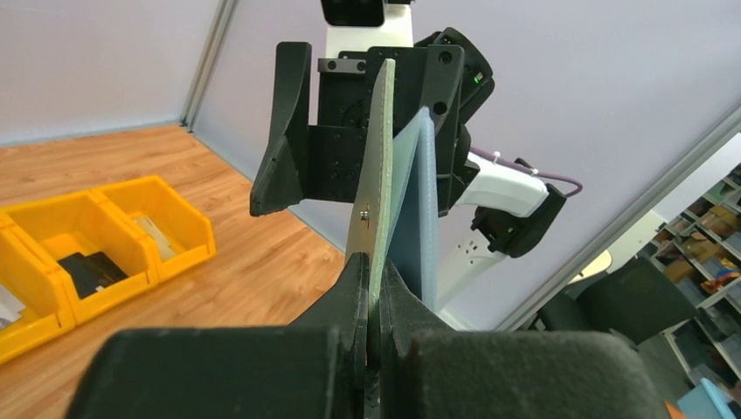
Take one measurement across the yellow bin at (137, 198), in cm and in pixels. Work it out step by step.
Actual size ≈ 18.5 cm
Edges: (129, 180), (195, 264)
Apparent size = √((195 - 129)² + (264 - 180)²) = 107 px
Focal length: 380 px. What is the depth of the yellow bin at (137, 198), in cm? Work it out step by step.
Depth = focal length · actual size / apparent size = 380 · 18.5 / 107 = 65.7 cm
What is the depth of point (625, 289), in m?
2.366
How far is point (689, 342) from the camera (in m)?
4.015
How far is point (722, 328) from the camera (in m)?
3.864
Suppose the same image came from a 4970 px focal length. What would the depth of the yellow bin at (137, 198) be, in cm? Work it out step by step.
Depth = focal length · actual size / apparent size = 4970 · 18.5 / 107 = 859.3 cm
